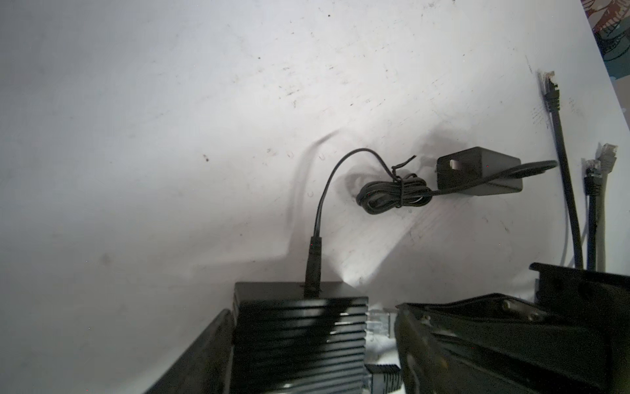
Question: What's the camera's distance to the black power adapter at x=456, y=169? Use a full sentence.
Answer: Looking through the camera, the black power adapter at x=456, y=169 is about 168mm away.

